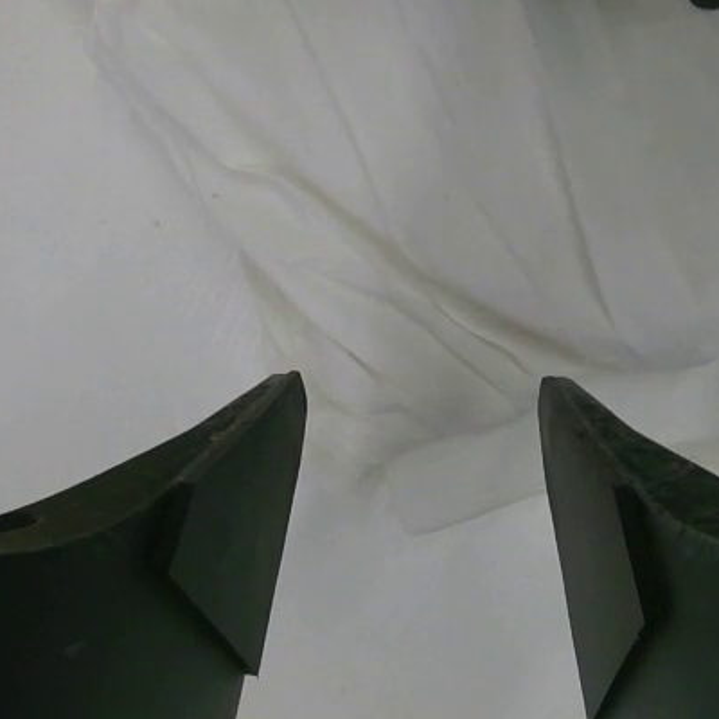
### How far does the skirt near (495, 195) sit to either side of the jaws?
Right 0.023m.

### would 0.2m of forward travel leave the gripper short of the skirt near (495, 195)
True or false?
False.

